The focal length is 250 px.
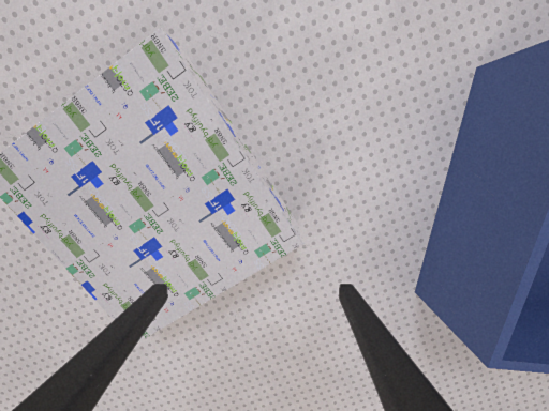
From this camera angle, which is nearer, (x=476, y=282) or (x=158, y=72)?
(x=158, y=72)

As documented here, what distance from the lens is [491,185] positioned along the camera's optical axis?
161 mm

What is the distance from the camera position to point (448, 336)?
24.0cm

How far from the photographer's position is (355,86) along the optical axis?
18.7 cm

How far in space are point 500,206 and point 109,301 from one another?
0.262 metres

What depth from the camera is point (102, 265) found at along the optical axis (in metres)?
0.167

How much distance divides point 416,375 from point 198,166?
5.43 inches

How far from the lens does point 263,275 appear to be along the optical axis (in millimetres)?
223

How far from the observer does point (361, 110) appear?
191mm

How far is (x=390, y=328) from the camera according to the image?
0.237 m

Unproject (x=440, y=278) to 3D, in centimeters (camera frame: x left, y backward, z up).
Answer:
(-13.1, -19.8, -5.8)

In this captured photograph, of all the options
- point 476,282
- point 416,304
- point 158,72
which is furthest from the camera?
point 416,304

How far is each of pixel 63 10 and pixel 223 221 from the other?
0.186m

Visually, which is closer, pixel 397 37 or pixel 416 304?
pixel 397 37

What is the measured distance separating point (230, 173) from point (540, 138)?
17.2 centimetres

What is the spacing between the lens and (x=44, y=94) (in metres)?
0.187

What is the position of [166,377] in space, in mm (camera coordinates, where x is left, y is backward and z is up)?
(107, -248, -171)
